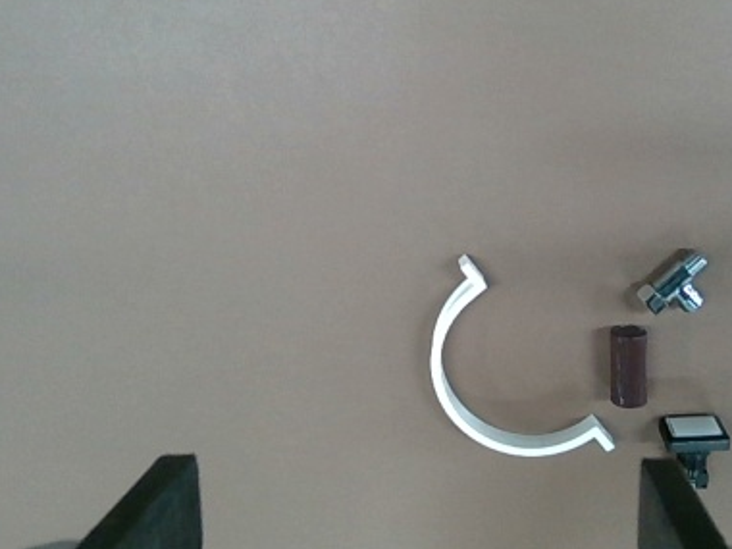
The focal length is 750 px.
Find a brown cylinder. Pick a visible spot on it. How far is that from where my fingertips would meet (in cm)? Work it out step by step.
Where the fingertips would meet: pixel (419, 500), depth ≈ 16.4 cm
Brown cylinder: pixel (628, 339), depth ≈ 58.8 cm
Forward = object depth - fingertip depth = 58.8 - 16.4 = 42.4 cm
Right of the fingertips ≈ 13.8 cm
Down from the fingertips ≈ 3.4 cm
Total distance = √(forward² + right² + down²) = √(42.4² + 13.8² + 3.4²) = 44.7 cm
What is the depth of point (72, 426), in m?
0.629
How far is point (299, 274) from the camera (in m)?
0.603
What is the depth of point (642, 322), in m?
0.611
